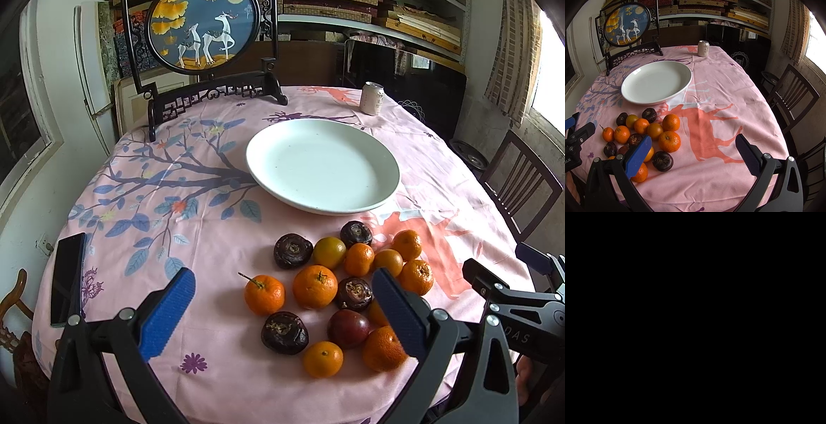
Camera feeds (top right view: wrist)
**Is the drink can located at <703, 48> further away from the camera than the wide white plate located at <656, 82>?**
Yes

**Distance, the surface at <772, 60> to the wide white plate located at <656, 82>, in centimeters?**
About 157.7 cm

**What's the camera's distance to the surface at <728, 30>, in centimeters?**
About 89.5 cm

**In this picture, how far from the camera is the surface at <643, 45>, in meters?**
About 0.487 m

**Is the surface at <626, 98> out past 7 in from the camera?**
Yes

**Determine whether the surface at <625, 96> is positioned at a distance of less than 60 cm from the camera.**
Yes

